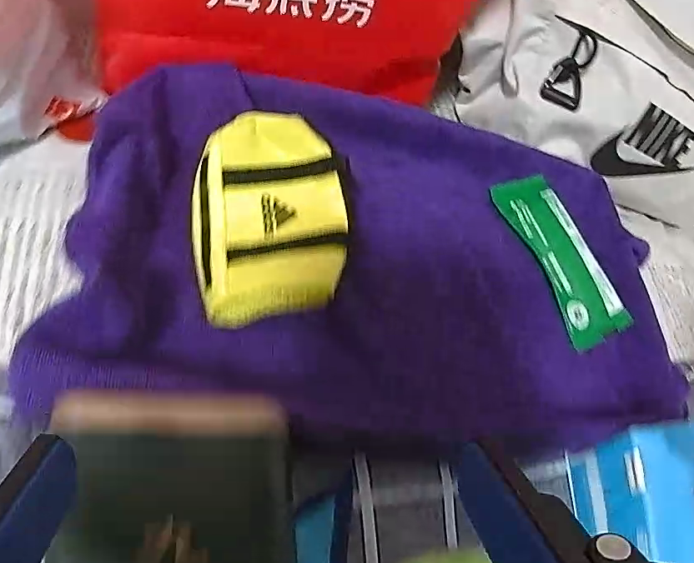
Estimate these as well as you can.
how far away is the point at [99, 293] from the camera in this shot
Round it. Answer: Depth: 7 inches.
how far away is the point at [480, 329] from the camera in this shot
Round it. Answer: Depth: 11 inches.
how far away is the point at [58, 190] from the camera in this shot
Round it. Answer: Depth: 10 inches.
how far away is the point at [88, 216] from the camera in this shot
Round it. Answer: Depth: 8 inches.
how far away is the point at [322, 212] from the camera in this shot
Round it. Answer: Depth: 10 inches.
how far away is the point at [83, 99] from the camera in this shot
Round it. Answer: Depth: 11 inches.
